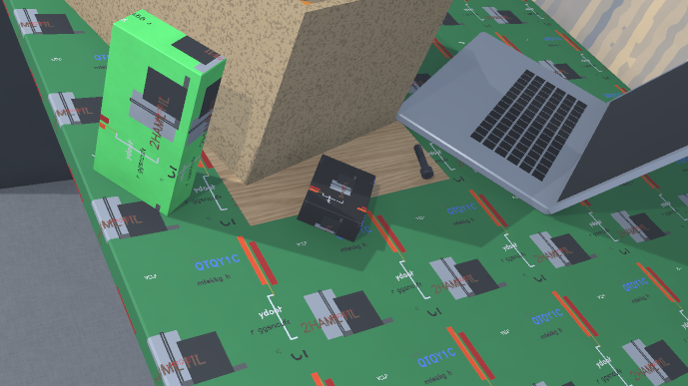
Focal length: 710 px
Does the gap between the lens and the spot at pixel (273,165) exceed 300 millimeters? Return JSON. Answer: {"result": true}
Tell me if the bolt at (423,164) is farther away than the spot at pixel (93,277). Return JSON. Answer: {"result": false}
What is the distance between the camera and the box at (156,110), in millimeters? Return JSON. Answer: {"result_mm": 623}
Which is farther out, the spot at pixel (322,152) or the laptop at (566,123)? Return JSON. Answer: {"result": "laptop at (566,123)"}
how much behind the spot at pixel (189,70) is the spot at pixel (93,84)
In millimeters, please. Return JSON. Answer: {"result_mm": 212}
